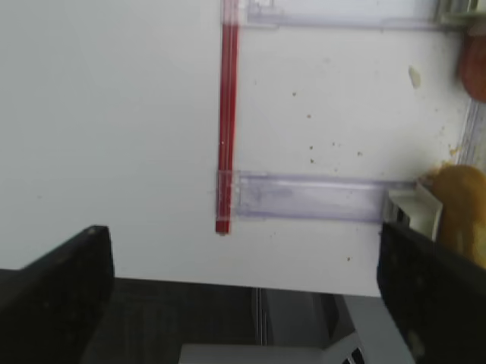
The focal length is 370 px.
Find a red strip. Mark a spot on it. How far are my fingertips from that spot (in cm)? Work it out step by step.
Where the fingertips would meet: pixel (247, 250), depth ~ 12.1 cm
Red strip: pixel (230, 29), depth ~ 24.3 cm
Ahead = object depth - fingertip depth = 24.3 - 12.1 = 12.2 cm
Right of the fingertips ~ -1.0 cm
Down from the fingertips ~ -11.6 cm
Straight-line distance = sqrt(ahead**2 + right**2 + down**2) = sqrt(12.2**2 + (-1.0)**2 + (-11.6)**2) = 16.9 cm
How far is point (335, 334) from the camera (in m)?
0.584
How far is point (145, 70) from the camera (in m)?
0.254
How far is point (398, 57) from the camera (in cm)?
24.3
